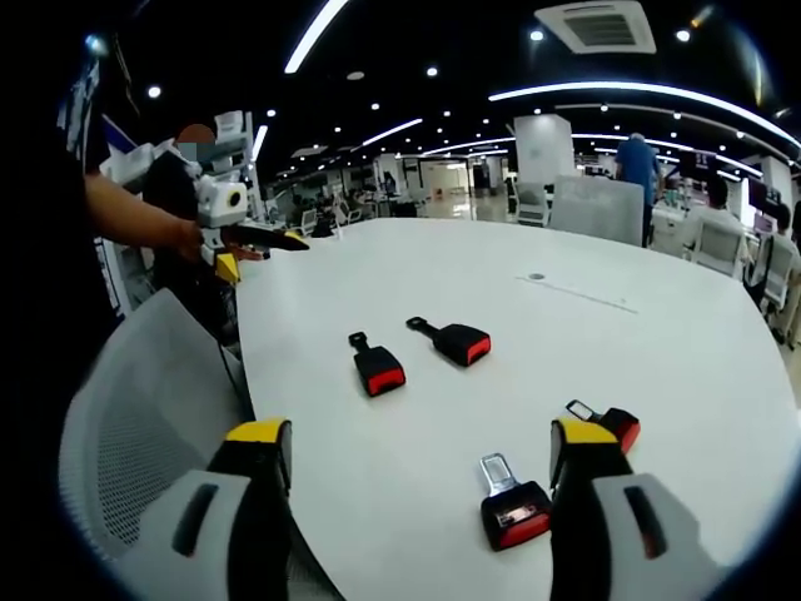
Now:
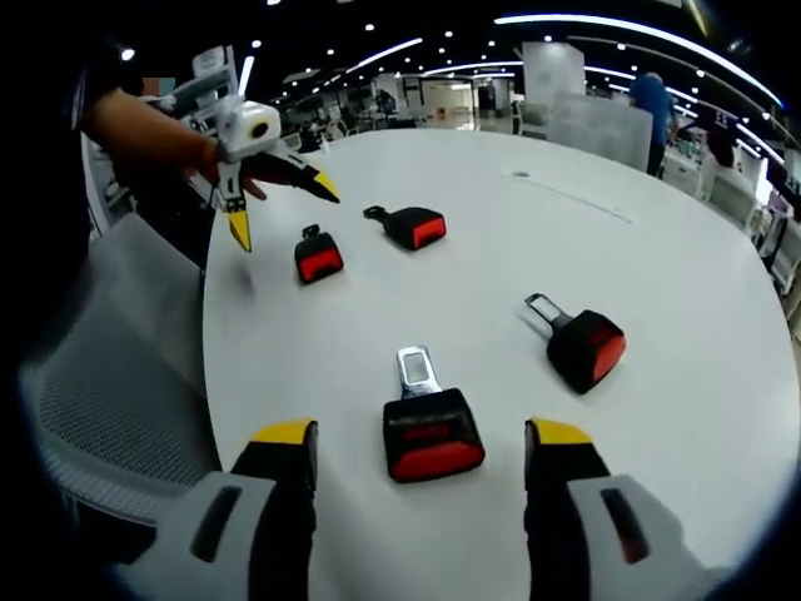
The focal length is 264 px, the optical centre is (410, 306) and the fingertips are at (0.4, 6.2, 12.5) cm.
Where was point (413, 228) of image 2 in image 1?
[467, 348]
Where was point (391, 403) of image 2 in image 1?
[487, 499]
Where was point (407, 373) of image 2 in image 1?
[490, 476]
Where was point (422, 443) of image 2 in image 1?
[515, 520]
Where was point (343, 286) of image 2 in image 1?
[409, 401]
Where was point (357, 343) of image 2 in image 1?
[440, 455]
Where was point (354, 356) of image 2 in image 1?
[441, 466]
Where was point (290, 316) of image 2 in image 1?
[366, 429]
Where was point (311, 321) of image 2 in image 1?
[388, 435]
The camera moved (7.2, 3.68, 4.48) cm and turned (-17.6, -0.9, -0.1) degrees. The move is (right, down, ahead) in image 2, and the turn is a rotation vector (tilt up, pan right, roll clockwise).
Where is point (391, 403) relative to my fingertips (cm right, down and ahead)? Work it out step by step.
In image 1: (487, 499)
Lens distortion: too large to triangulate
Depth by eye ≈ 13.8 cm
Right of the camera ≈ -1.1 cm
Down from the camera ≈ 5.4 cm
Offset = (right, down, depth) - fingertips = (-1.1, 5.4, 13.8) - (0.4, 6.2, 12.5) = (-1.5, -0.8, 1.3) cm
Between the fingers? maybe
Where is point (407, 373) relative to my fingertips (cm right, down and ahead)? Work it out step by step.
In image 1: (490, 476)
Lens distortion: too large to triangulate
Depth by eye ≈ 17.5 cm
Right of the camera ≈ -0.2 cm
Down from the camera ≈ 4.6 cm
Offset = (right, down, depth) - fingertips = (-0.2, 4.6, 17.5) - (0.4, 6.2, 12.5) = (-0.6, -1.6, 5.0) cm
Between the fingers? no
